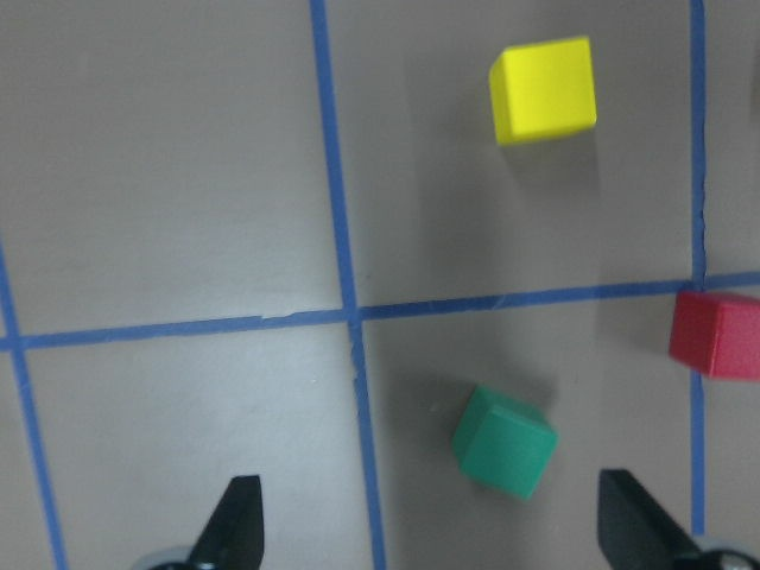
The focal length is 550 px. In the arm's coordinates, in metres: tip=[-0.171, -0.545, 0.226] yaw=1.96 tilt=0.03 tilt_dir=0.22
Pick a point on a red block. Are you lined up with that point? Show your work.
Red block: pixel (716, 325)
Going straight down, the gripper lands at: (402, 325)
Gap right in the picture ≈ 0.194 m
Gap up in the picture ≈ 0.008 m
Picture right, in the arm's axes = (cos(yaw), sin(yaw)) = (cos(1.96), sin(1.96)) = (-0.379, 0.925)
Picture up, in the arm's axes = (-sin(yaw), cos(yaw)) = (-0.925, -0.379)
Move = gap right × picture right + gap up × picture up = 0.194 × (-0.379, 0.925) + 0.008 × (-0.925, -0.379) = (-0.081, 0.176) m
Goal = tip + move = (-0.171, -0.545) + (-0.081, 0.176) = (-0.252, -0.369) m
Length of the move = √((-0.081)² + 0.176²) = 0.194 m
Lined up (within 0.02 m)? 0.194 ≥ 0.02, so no
